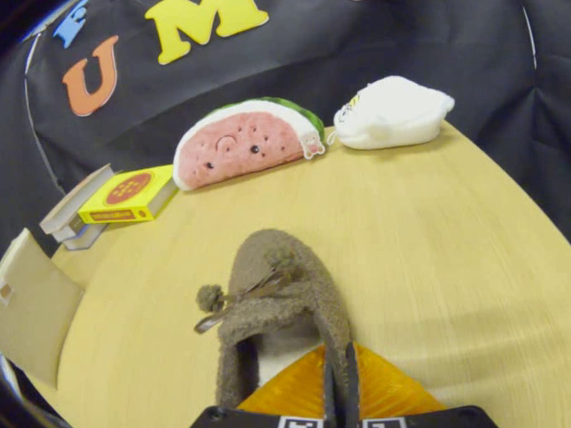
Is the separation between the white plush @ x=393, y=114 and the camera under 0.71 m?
yes
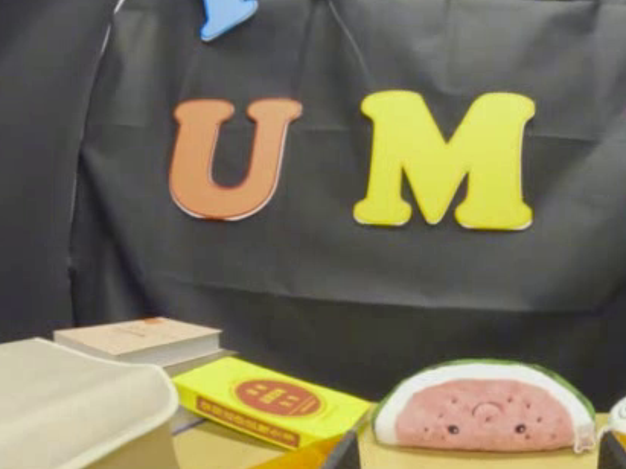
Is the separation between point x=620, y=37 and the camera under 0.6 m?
no
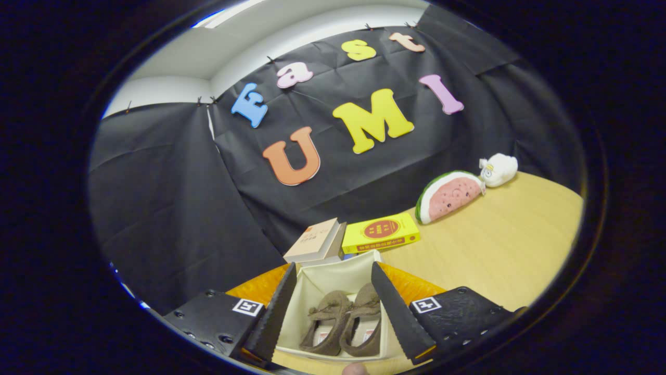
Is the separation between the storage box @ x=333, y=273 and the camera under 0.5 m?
yes
